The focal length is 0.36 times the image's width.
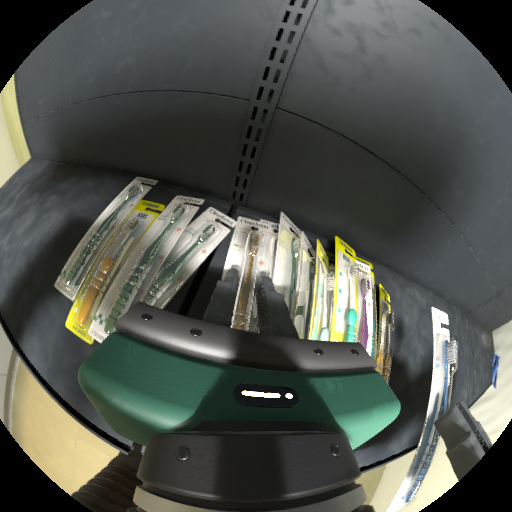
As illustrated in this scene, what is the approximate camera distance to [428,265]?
0.254 meters

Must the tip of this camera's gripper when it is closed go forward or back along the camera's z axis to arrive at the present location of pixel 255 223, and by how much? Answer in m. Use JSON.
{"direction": "forward", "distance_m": 0.078}

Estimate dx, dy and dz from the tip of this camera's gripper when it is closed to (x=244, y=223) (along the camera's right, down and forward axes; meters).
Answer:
(-0.008, -0.074, 0.074)

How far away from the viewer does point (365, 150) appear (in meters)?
0.161

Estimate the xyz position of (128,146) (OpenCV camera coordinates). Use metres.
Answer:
(-0.217, -0.187, 0.219)

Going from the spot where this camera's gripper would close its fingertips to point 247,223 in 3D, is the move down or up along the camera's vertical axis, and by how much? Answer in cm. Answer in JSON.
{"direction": "up", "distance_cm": 7.4}

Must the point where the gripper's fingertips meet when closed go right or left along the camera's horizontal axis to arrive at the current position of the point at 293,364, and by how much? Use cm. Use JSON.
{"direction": "right", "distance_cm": 2.2}

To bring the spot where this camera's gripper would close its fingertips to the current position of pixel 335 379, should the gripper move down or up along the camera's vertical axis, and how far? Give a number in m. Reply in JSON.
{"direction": "down", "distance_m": 0.016}

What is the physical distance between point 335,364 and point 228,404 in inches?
1.81

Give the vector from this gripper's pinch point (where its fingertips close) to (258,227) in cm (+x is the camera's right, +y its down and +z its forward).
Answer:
(1.2, -6.8, 7.5)

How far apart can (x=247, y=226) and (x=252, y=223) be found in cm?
1.0

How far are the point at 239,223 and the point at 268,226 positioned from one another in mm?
43

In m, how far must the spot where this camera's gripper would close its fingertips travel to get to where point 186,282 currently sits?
0.070

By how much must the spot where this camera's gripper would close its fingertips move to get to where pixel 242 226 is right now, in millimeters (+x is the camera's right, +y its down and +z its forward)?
(-10, -69, 70)

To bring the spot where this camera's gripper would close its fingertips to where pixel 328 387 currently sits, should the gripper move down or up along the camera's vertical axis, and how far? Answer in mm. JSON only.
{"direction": "down", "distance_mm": 16}

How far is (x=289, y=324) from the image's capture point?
10.3cm

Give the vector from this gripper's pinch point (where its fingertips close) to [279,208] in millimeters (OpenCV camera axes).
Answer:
(44, -99, 82)

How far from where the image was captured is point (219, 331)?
6.7 centimetres

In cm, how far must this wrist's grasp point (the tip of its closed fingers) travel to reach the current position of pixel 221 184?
15.8

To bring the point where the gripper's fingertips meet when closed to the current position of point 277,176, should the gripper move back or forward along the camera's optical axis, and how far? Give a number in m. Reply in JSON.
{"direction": "forward", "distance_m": 0.041}
